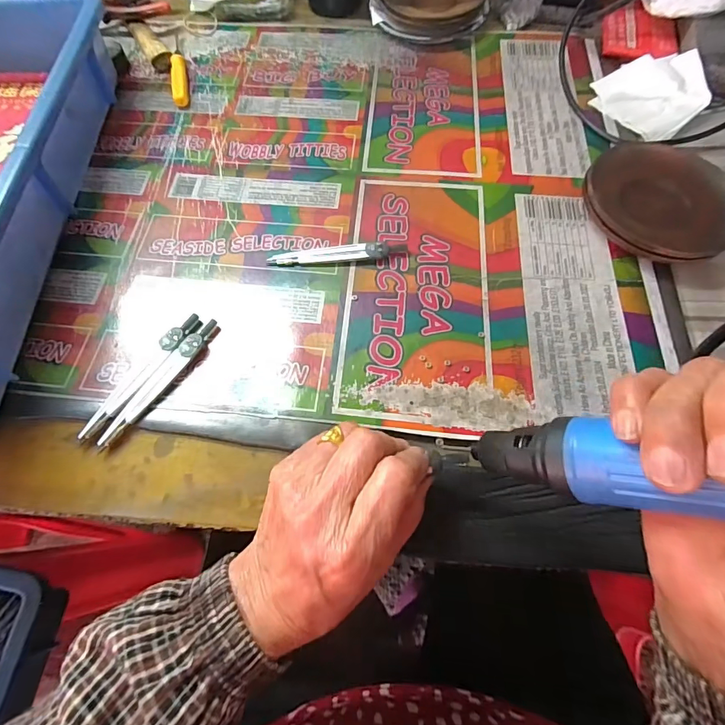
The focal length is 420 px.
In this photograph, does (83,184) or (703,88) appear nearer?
(83,184)

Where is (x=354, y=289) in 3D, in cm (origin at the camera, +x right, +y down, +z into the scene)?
(-0.7, -6.0, 33.0)

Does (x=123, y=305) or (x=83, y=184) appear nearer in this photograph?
(x=123, y=305)

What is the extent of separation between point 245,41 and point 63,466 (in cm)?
47.2

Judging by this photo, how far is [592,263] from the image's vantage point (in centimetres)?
34.0

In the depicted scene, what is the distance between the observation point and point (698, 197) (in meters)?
0.340

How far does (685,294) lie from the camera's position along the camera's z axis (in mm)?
334

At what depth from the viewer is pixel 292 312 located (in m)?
0.321

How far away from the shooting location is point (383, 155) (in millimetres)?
383

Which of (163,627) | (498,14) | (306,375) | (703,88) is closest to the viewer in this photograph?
(163,627)

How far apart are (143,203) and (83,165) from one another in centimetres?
7.2

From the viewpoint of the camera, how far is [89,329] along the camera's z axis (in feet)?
1.031

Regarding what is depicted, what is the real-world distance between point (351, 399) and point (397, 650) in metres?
0.571

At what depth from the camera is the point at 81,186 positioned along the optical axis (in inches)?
14.08

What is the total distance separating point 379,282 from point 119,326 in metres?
0.201

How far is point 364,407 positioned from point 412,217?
0.173 m

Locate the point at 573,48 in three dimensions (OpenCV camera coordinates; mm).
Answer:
(232, -349, 442)

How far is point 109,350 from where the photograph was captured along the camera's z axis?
308 millimetres

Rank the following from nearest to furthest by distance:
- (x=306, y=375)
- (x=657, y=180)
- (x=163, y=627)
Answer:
(x=163, y=627), (x=306, y=375), (x=657, y=180)

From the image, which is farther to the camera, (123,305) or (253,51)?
(253,51)

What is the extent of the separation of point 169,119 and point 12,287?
235mm

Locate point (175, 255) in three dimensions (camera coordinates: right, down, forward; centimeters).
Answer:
(-15.7, -9.1, 34.0)

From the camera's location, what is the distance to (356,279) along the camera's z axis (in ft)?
1.093
